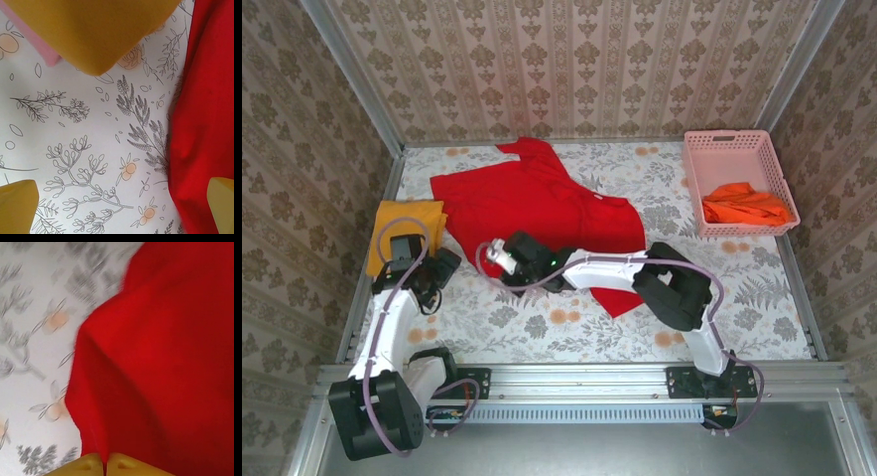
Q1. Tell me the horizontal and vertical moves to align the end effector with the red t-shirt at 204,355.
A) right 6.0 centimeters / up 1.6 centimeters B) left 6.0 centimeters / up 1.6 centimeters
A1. A

